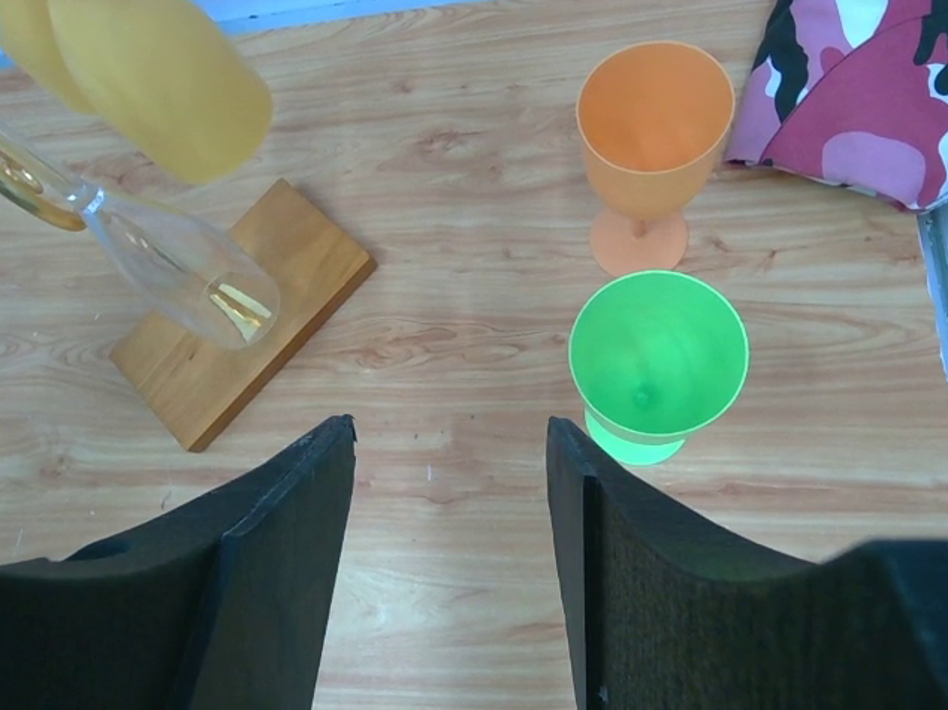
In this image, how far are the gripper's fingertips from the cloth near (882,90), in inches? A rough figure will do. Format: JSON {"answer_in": 18}
